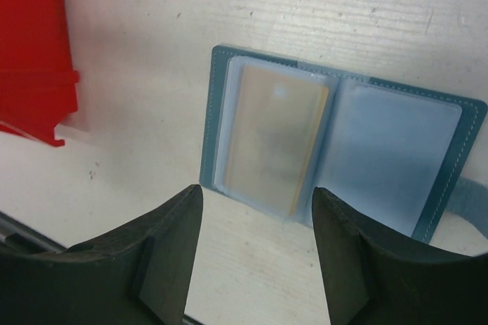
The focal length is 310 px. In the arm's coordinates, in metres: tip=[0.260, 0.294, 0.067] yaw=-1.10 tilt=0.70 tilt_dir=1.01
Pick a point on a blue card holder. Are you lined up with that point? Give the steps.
Blue card holder: pixel (313, 125)
Going straight down, the gripper lands at: (289, 162)
Error right in the picture ≈ 0.015 m
Error up in the picture ≈ 0.025 m
Picture right, in the arm's axes = (cos(yaw), sin(yaw)) = (cos(-1.10), sin(-1.10)) = (0.454, -0.891)
Picture up, in the arm's axes = (-sin(yaw), cos(yaw)) = (0.891, 0.454)
Move = error right × picture right + error up × picture up = 0.015 × (0.454, -0.891) + 0.025 × (0.891, 0.454) = (0.029, -0.002) m
Goal = tip + move = (0.260, 0.294) + (0.029, -0.002) = (0.289, 0.292) m
Length of the move = √(0.029² + (-0.002)²) = 0.029 m
Lined up (within 0.02 m)? 0.029 ≥ 0.02, so no
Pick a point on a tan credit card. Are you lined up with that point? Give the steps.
Tan credit card: pixel (282, 101)
Going straight down, the gripper lands at: (289, 162)
Error right in the picture ≈ -0.004 m
Error up in the picture ≈ 0.039 m
Picture right, in the arm's axes = (cos(yaw), sin(yaw)) = (cos(-1.10), sin(-1.10)) = (0.454, -0.891)
Picture up, in the arm's axes = (-sin(yaw), cos(yaw)) = (0.891, 0.454)
Move = error right × picture right + error up × picture up = -0.004 × (0.454, -0.891) + 0.039 × (0.891, 0.454) = (0.033, 0.021) m
Goal = tip + move = (0.260, 0.294) + (0.033, 0.021) = (0.293, 0.315) m
Length of the move = √(0.033² + 0.021²) = 0.039 m
Lined up (within 0.02 m)? 0.039 ≥ 0.02, so no
